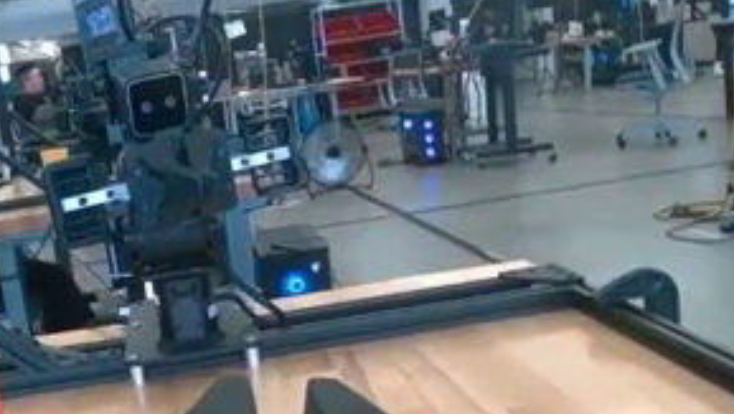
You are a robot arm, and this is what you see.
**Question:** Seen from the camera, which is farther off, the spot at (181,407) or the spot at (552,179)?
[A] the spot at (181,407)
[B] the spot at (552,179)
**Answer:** B

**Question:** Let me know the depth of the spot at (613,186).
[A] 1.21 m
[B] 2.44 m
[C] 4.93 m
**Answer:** C

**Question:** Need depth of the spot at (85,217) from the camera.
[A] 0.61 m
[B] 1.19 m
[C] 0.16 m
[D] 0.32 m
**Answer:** A

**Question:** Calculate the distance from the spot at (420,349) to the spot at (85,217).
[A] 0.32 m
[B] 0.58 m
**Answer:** A

